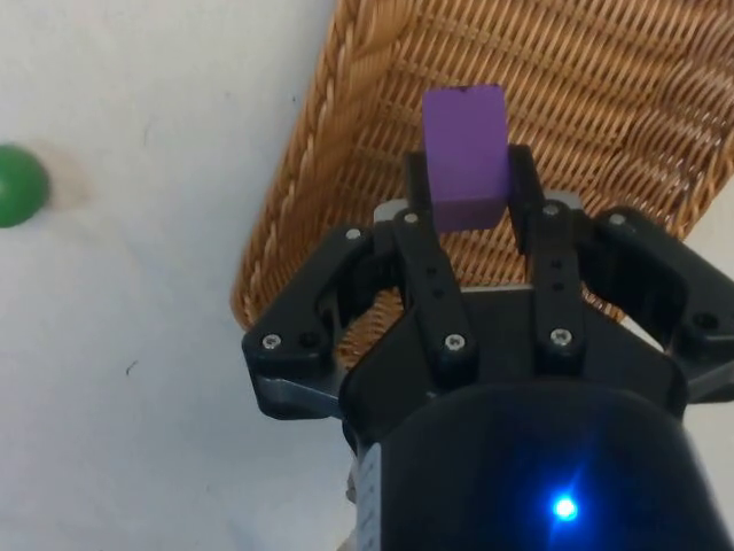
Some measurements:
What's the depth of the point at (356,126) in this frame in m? Depth: 0.351 m.
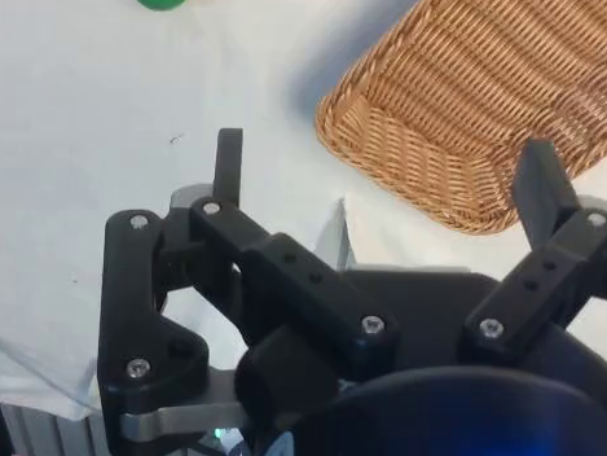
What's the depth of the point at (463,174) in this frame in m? Depth: 0.656 m.
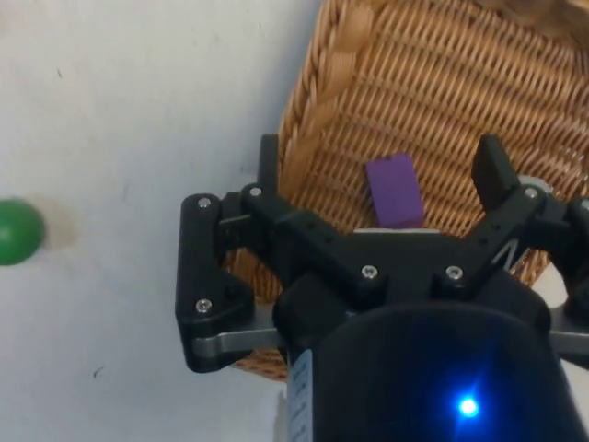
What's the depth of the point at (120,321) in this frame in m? Depth: 0.447 m.
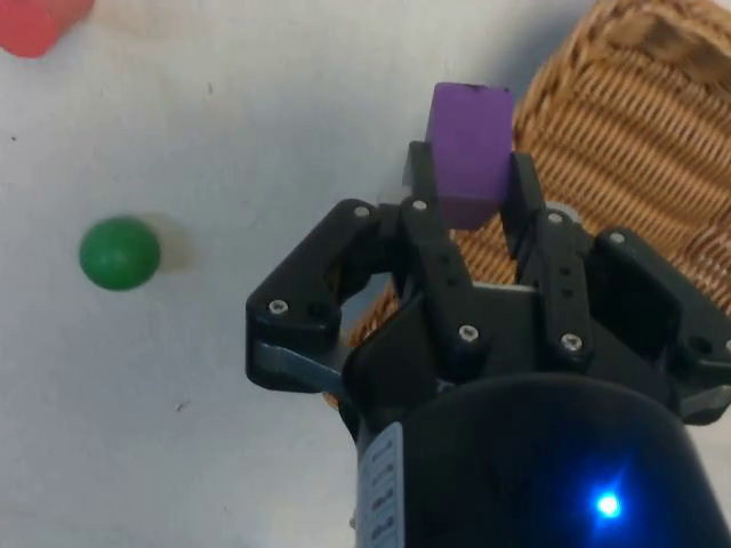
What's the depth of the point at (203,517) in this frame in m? Depth: 0.598 m.
